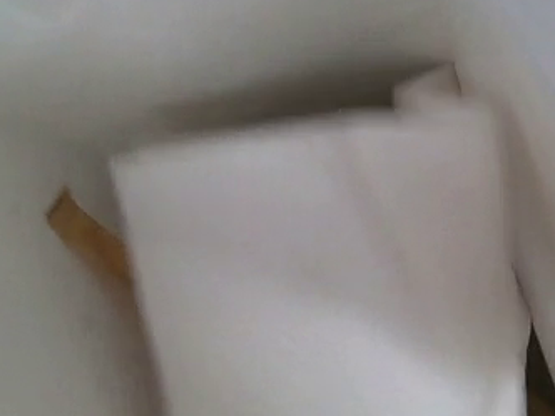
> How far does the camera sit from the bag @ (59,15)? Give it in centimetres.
13.6 cm
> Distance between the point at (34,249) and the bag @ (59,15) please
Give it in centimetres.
5.8 cm
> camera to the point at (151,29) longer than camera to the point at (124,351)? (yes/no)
No
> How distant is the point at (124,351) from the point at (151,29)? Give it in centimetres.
8.7 cm
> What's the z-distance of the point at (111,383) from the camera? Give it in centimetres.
17.3 cm
